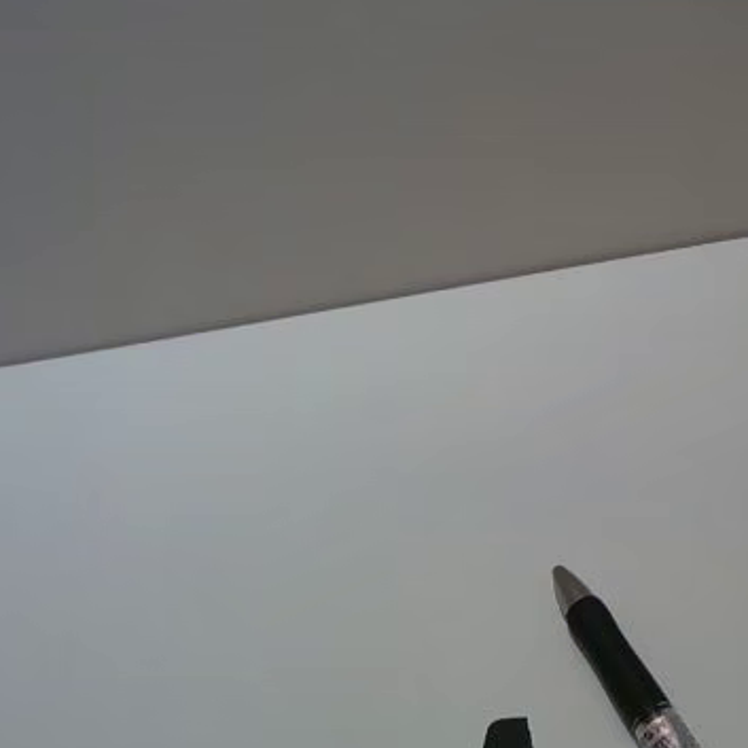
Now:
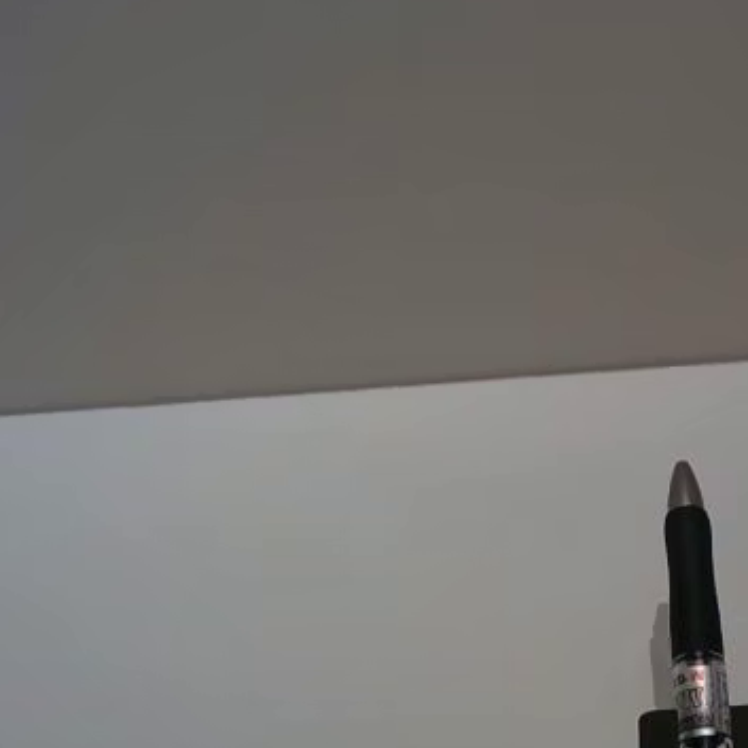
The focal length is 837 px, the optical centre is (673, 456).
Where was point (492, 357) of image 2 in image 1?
[356, 284]
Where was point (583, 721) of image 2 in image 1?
[494, 644]
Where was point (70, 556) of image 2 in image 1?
out of view
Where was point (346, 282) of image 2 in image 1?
[174, 218]
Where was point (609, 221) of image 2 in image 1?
[457, 118]
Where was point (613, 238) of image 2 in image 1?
[465, 137]
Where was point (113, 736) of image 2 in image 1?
out of view
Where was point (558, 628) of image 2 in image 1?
[457, 554]
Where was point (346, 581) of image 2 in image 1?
[222, 539]
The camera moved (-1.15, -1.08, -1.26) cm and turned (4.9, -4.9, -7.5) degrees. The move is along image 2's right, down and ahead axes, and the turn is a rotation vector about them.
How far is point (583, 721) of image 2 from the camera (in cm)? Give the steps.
Match in image 1: (494, 644)
Lens distortion: small
Corrected for the turn = (494, 644) rotated by (-4.9, 4.9, 7.5) degrees = (537, 696)
Parallax in x = 537 - 583 = -46 px
Pixels from centre = 537 - 673 = -136 px
Depth = (focal length × move right - pixels from centre × move ahead) / parallax = (837 × (-1.15) - (-136) × (-1.26)) / (-46) = (-962.55 - 171.36) / (-46) = -1133.91 / (-46) = 24.7 cm
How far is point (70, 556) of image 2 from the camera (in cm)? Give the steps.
Match in image 1: out of view, so can't triangulate
Estimated depth ≈ 27.5 cm
